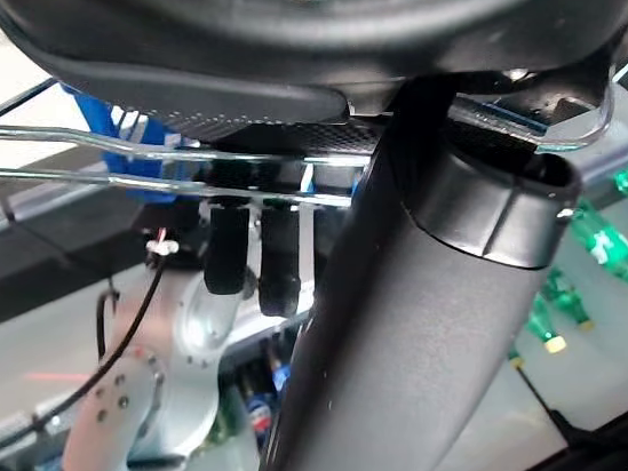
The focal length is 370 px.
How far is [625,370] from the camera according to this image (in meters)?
0.793

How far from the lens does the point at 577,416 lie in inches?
29.75

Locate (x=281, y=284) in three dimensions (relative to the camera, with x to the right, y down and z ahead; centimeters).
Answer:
(-1.6, 2.4, 18.1)

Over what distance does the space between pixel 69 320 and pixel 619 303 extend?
1.334 metres

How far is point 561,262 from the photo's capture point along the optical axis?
93.0 centimetres

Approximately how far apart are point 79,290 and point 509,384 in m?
1.077

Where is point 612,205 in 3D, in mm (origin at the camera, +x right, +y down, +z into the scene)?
(798, -81, 982)

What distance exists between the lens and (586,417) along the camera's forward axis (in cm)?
75.2

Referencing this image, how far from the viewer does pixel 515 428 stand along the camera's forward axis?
0.760 m

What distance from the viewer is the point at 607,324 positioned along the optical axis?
849mm

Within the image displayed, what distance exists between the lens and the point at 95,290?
0.972 metres

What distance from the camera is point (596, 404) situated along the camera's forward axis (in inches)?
30.10

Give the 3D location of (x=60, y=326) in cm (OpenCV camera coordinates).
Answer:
(-62.4, 22.3, 90.9)

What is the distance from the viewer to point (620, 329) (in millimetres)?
839
